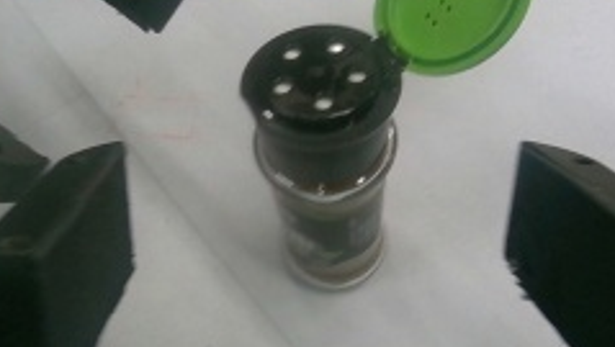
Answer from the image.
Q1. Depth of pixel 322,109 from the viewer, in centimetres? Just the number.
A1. 13.5

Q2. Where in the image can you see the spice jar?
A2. 330,212

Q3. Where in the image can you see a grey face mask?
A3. Not in view.

